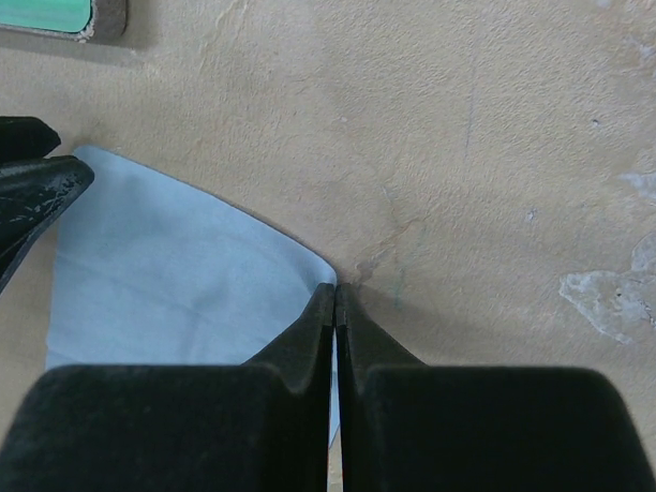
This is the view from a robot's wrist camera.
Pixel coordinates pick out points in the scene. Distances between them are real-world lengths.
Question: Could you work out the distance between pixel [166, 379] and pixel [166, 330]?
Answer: About 0.157 metres

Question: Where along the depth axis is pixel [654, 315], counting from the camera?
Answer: About 0.134 metres

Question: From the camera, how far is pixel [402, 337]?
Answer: About 0.156 metres

